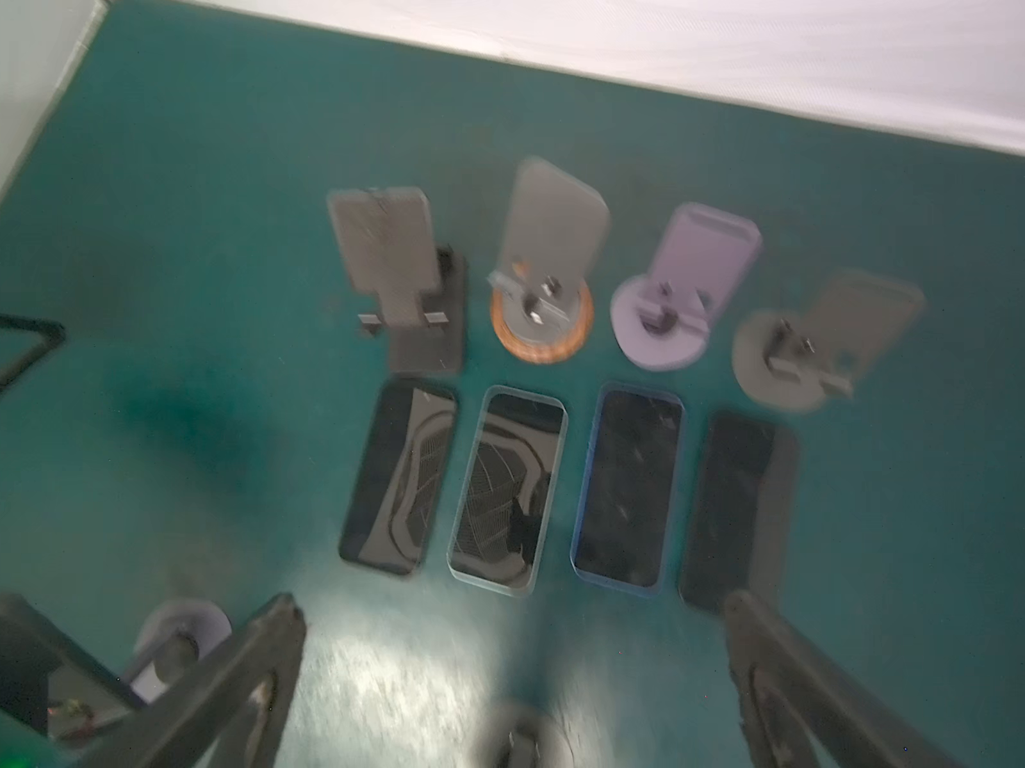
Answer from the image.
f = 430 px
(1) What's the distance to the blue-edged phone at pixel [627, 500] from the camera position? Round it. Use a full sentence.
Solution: The z-distance from the camera to the blue-edged phone at pixel [627, 500] is 0.36 meters.
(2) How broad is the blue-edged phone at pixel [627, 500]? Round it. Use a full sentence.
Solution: The width across the blue-edged phone at pixel [627, 500] works out to 0.07 meters.
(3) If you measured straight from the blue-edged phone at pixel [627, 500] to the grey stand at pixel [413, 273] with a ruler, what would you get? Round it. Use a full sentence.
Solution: A straight line from the blue-edged phone at pixel [627, 500] to the grey stand at pixel [413, 273] would be 0.24 meters long.
